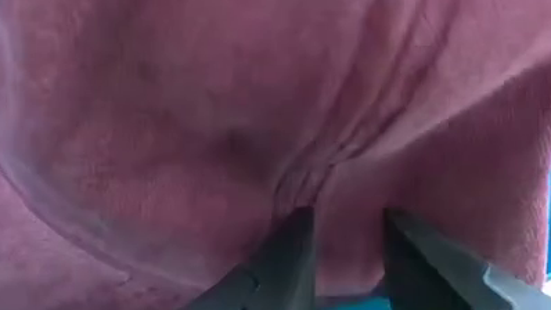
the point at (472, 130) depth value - 9 centimeters
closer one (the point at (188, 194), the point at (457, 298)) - the point at (457, 298)
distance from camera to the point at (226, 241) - 10 centimeters
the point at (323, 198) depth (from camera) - 10 centimeters
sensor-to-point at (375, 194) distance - 10 centimeters
